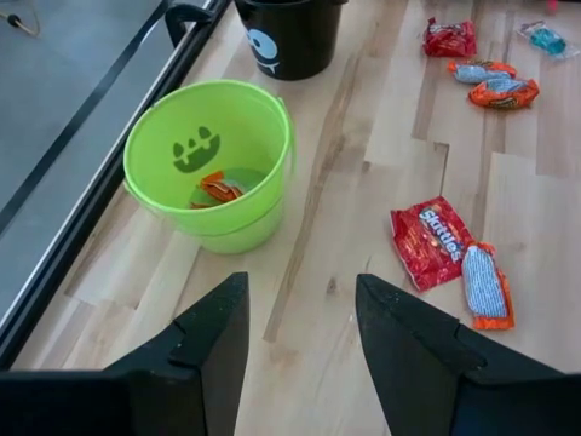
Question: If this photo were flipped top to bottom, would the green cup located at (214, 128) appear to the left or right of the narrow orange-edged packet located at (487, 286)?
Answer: left

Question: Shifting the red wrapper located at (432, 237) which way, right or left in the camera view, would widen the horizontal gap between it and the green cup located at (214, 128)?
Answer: right

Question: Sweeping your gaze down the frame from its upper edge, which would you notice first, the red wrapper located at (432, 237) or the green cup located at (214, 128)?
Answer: the green cup

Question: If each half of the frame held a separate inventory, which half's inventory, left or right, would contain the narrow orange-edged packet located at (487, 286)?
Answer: right

